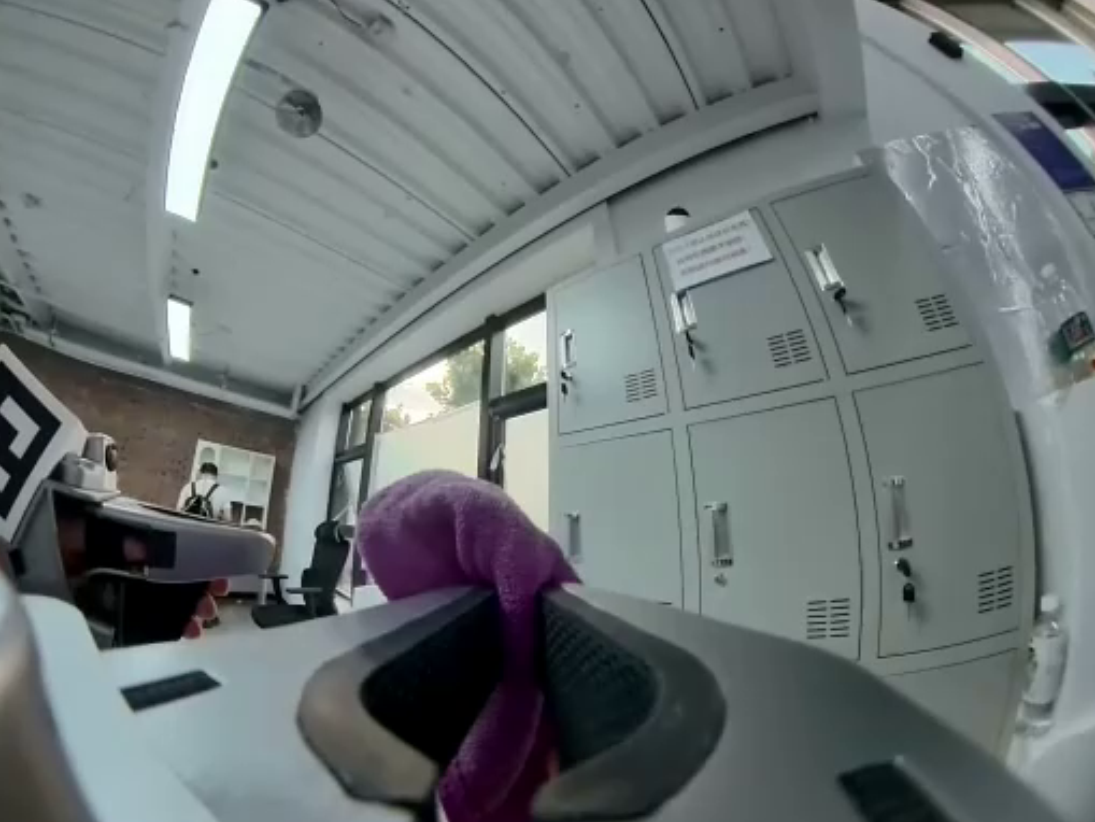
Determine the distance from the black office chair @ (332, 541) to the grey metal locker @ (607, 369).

Estimated: 2.433 m.

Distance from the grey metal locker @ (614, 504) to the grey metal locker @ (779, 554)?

Around 0.311 m.

